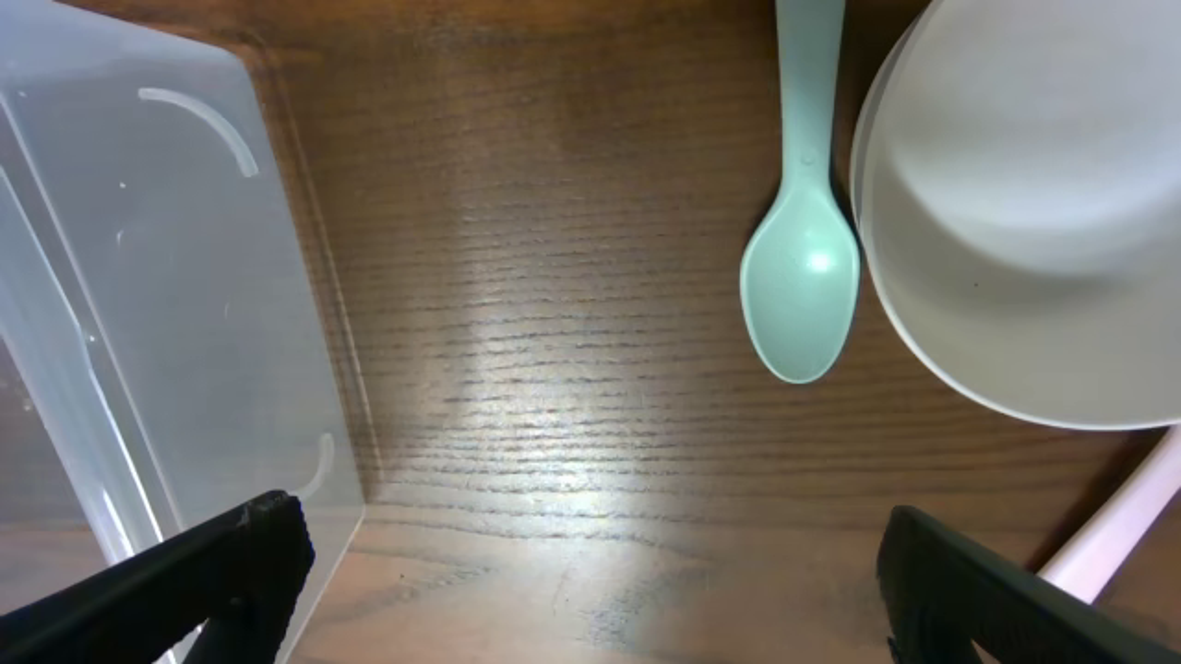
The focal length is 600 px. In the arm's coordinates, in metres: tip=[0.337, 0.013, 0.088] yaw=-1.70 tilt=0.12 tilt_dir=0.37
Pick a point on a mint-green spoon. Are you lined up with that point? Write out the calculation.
Mint-green spoon: at (801, 260)
Where the gripper would land: (605, 338)
Offset right in the picture ≈ 0.056 m
Offset up in the picture ≈ 0.028 m
Picture right, in the arm's axes = (cos(yaw), sin(yaw)) = (cos(-1.70), sin(-1.70)) = (-0.129, -0.992)
Picture up, in the arm's axes = (-sin(yaw), cos(yaw)) = (0.992, -0.129)
Move = offset right · picture right + offset up · picture up = 0.056 · (-0.129, -0.992) + 0.028 · (0.992, -0.129) = (0.021, -0.059) m
Target = tip + move = (0.337, 0.013) + (0.021, -0.059) = (0.358, -0.046) m
Length of the move = √(0.021² + (-0.059)²) = 0.063 m
Lined up (within 0.02 m)? 0.063 ≥ 0.02, so no
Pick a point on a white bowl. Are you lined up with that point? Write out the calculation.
White bowl: at (1015, 177)
Where the gripper would land: (605, 338)
Offset right in the picture ≈ 0.112 m
Offset up in the picture ≈ 0.052 m
Picture right, in the arm's axes = (cos(yaw), sin(yaw)) = (cos(-1.70), sin(-1.70)) = (-0.129, -0.992)
Picture up, in the arm's axes = (-sin(yaw), cos(yaw)) = (0.992, -0.129)
Move = offset right · picture right + offset up · picture up = 0.112 · (-0.129, -0.992) + 0.052 · (0.992, -0.129) = (0.037, -0.118) m
Target = tip + move = (0.337, 0.013) + (0.037, -0.118) = (0.374, -0.105) m
Length of the move = √(0.037² + (-0.118)²) = 0.124 m
Lined up (within 0.02 m)? 0.124 ≥ 0.02, so no
